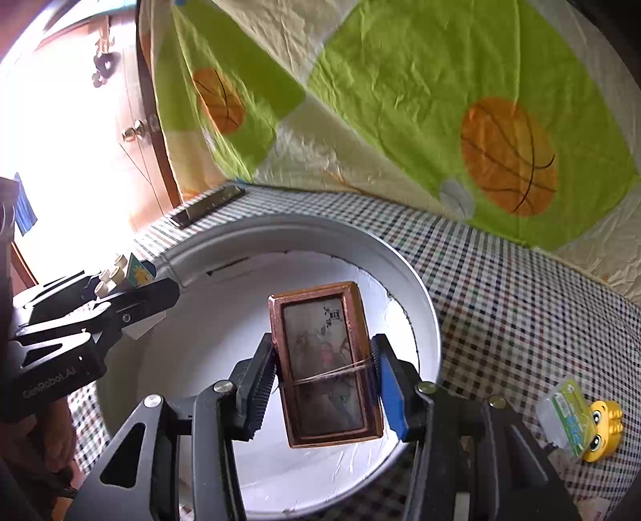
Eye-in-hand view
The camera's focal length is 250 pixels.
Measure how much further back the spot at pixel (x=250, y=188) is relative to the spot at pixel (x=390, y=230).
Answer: 5.9 inches.
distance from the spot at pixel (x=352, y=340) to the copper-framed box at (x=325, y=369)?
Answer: 0.7 inches.
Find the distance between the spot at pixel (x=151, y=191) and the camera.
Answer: 26.3 inches.
